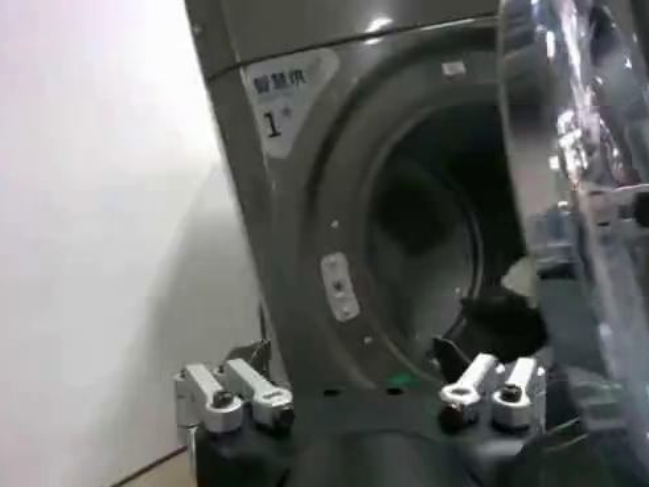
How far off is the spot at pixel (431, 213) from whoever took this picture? 0.640m
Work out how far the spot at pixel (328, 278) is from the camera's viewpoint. 0.574m
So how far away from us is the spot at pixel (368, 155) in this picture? 0.582m
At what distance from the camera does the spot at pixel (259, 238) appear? 0.571m
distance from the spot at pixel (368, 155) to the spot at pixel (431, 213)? 0.136m
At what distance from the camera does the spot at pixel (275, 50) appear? 0.568m
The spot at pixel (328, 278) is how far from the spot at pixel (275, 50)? 0.304m
